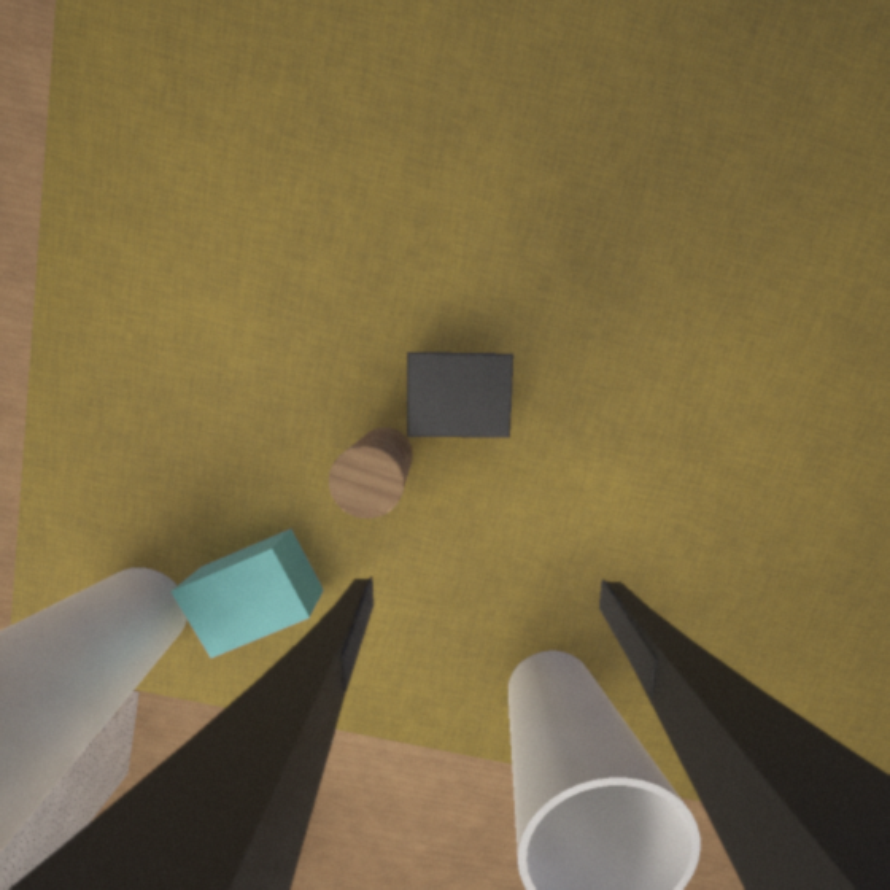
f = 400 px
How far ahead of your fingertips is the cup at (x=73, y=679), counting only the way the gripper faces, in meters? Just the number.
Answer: 0.037
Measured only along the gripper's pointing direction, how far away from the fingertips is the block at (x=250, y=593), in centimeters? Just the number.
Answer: 8.2
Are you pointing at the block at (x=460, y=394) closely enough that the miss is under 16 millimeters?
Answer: no
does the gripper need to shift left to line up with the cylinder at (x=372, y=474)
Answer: yes
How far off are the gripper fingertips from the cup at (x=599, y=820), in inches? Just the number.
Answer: 6.8
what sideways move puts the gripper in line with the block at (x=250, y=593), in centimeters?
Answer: left 10.1
